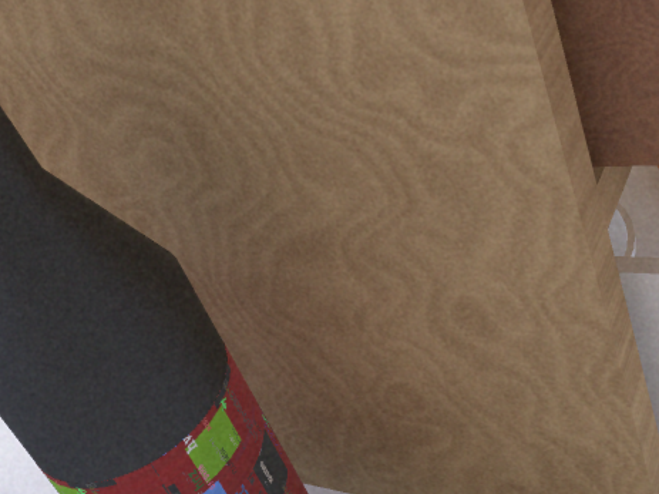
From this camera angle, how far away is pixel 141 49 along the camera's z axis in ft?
1.04

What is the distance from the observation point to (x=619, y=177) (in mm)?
319

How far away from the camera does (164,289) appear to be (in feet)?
0.96

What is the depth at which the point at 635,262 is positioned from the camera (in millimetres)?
334

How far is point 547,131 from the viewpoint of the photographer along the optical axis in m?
0.27

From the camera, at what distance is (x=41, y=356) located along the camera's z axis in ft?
0.90

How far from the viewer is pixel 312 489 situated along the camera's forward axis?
1.536ft

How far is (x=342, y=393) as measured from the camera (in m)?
0.40
